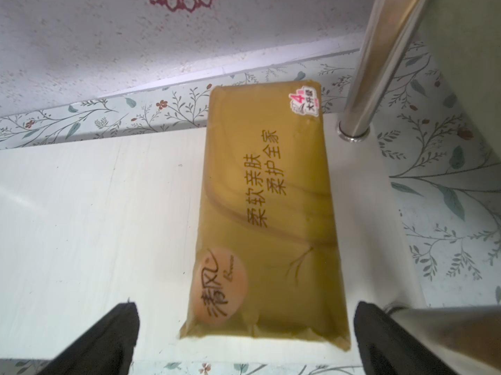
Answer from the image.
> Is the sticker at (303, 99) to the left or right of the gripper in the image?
Right
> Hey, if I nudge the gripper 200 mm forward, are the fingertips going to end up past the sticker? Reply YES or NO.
YES
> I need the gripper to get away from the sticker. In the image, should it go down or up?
Down
